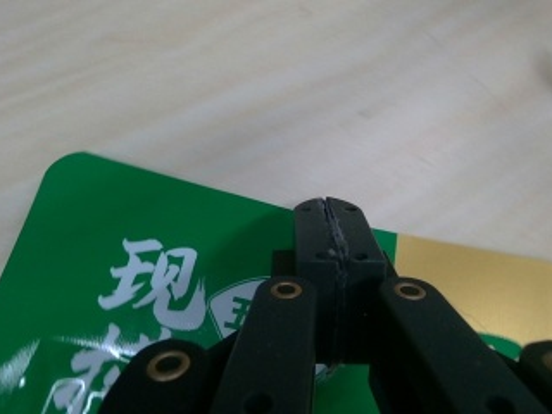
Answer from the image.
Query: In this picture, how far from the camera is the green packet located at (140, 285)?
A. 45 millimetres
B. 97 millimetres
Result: B.
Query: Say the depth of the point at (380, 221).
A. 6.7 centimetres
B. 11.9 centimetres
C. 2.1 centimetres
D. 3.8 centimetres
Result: B.
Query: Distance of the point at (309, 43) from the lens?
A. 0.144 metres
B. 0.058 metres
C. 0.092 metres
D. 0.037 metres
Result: A.
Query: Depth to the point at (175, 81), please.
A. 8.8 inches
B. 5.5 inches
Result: B.
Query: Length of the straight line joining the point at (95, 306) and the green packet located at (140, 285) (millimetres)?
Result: 11 millimetres
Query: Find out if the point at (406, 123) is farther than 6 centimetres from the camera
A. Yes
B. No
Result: A.
